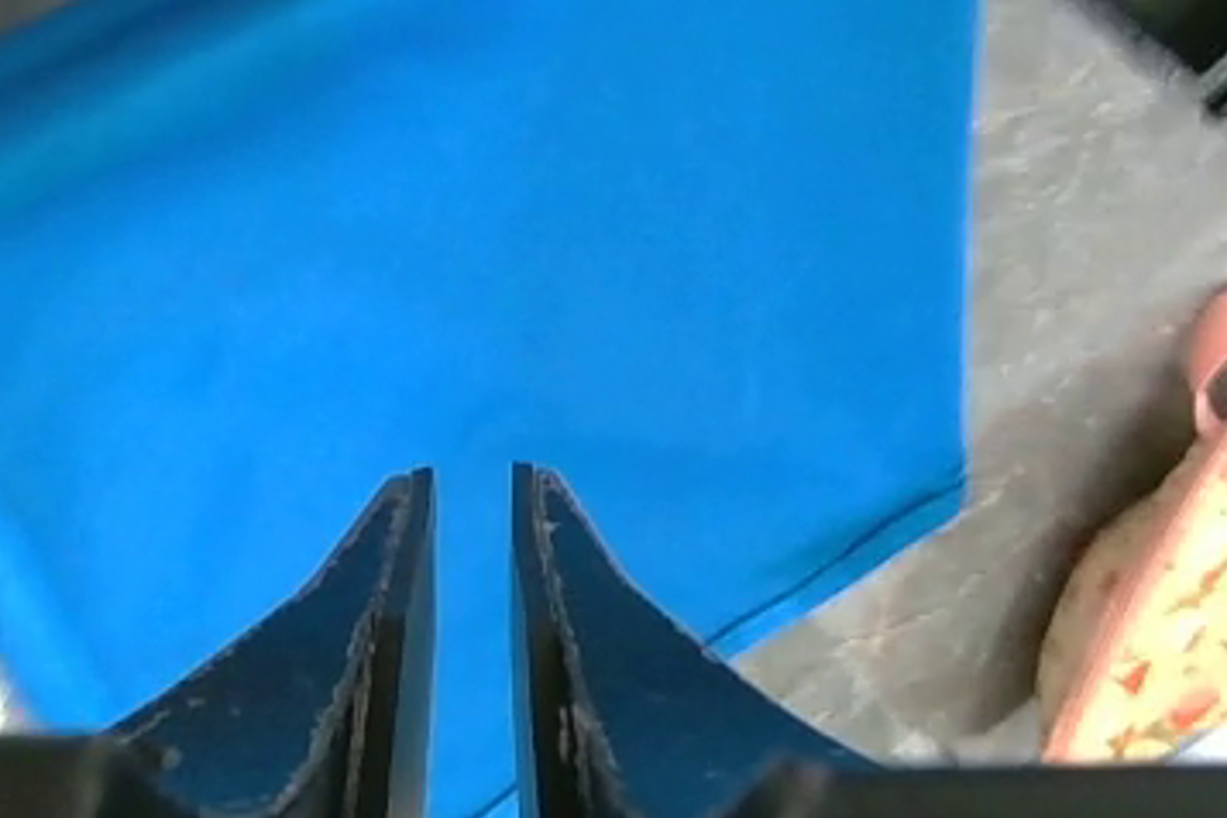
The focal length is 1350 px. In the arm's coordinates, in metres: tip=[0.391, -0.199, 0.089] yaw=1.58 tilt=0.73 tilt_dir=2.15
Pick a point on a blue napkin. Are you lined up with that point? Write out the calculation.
Blue napkin: at (544, 142)
Going straight down, the gripper lands at: (158, 246)
Error right in the picture: about 0.076 m
Error up in the picture: about -0.002 m
Picture right, in the arm's axes = (cos(yaw), sin(yaw)) = (cos(1.58), sin(1.58)) = (-0.009, 1.000)
Picture up, in the arm's axes = (-sin(yaw), cos(yaw)) = (-1.000, -0.009)
Move = error right * picture right + error up * picture up = 0.076 * (-0.009, 1.000) + (-0.002) * (-1.000, -0.009) = (0.001, 0.076) m
Target = tip + move = (0.391, -0.199) + (0.001, 0.076) = (0.392, -0.123) m
Length of the move = sqrt(0.001^2 + 0.076^2) = 0.076 m
Lined up (within 0.02 m)? 0.076 >= 0.02, so no
